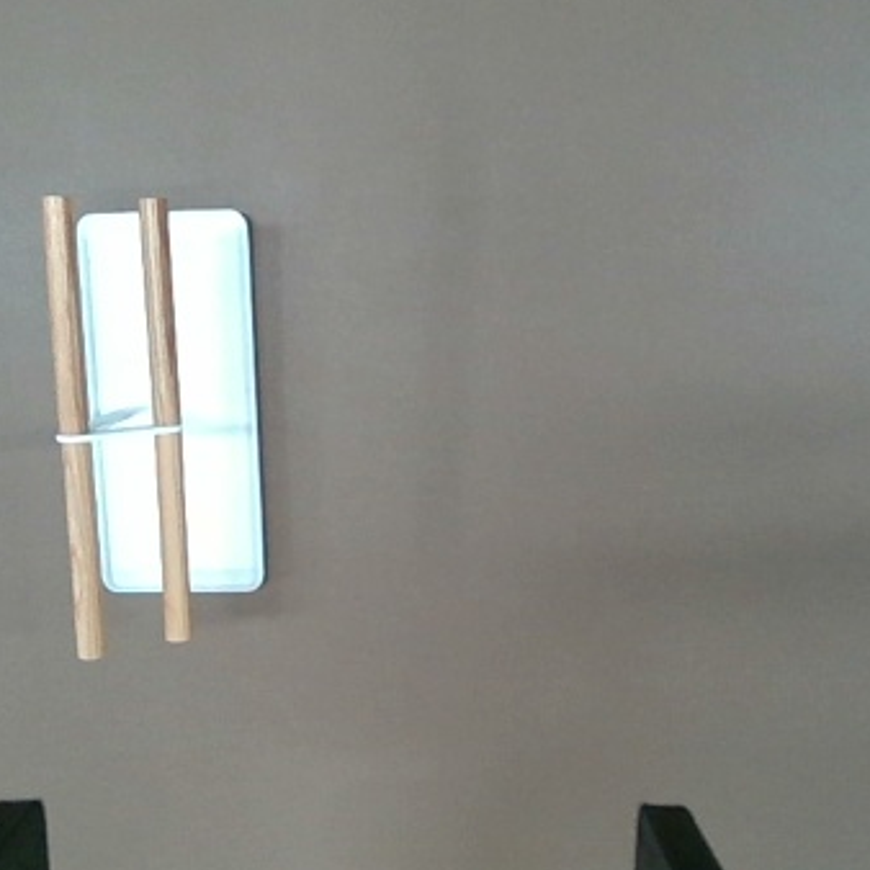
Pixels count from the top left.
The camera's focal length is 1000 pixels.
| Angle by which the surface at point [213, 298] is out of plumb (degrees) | 89 |
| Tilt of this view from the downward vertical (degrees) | 6 |
